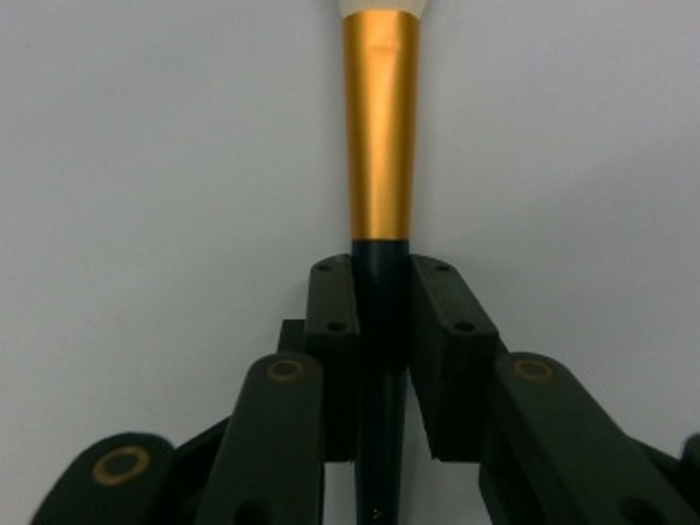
Query: Please report the distance between the lens and the brush seen at 381,141. (in millimeters) Roughly is fine.
Result: approximately 85 mm
Query: Please report the distance between the lens and the point at 136,410. (in millimeters) Roughly is fine.
Result: approximately 118 mm
Query: Please report the distance between the lens and the point at 47,68. (in millimeters) Roughly is fine.
Result: approximately 110 mm
Query: Please report the distance between the lens and the point at 86,42. (in millimeters) Roughly is fine.
Result: approximately 109 mm
Query: Please report the distance between the lens and the point at 152,224. (in millimeters) Roughly is fine.
Result: approximately 114 mm
Query: Please report the distance between the lens and the point at 68,281. (in millimeters) Roughly is fine.
Result: approximately 115 mm
